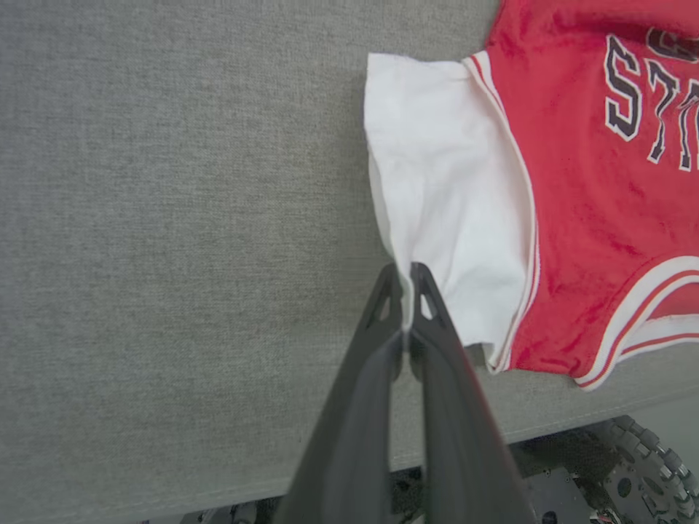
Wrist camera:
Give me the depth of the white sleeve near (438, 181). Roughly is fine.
150 mm.
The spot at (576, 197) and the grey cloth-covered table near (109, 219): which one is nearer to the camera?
The grey cloth-covered table near (109, 219).
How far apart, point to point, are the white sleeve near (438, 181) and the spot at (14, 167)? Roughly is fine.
164 mm.
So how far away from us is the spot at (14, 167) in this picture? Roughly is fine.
141 mm.
